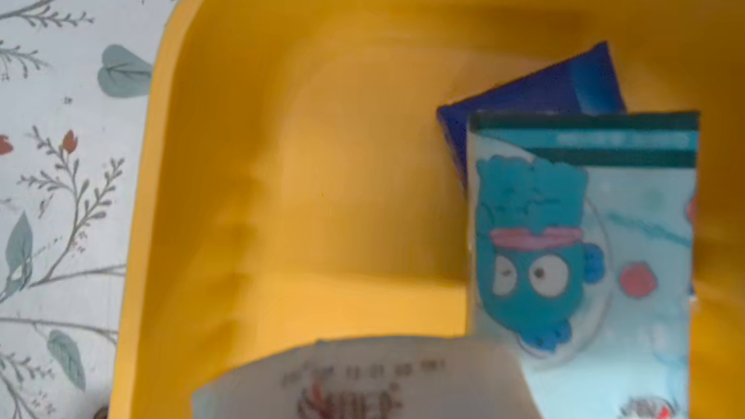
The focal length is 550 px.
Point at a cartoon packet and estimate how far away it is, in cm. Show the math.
Position in the image: (583, 188)
Edge pixels: (471, 269), (691, 276)
Span in pixels = sqrt((691 - 471)**2 + (276 - 269)**2) = 220 px
Real span ~ 5.0 cm
Distance = focal length * real span / span in pixels = 550 * 5.0 / 220 = 12.5 cm
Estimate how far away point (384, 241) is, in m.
0.19
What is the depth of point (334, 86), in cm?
19.1
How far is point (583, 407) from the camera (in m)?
0.13
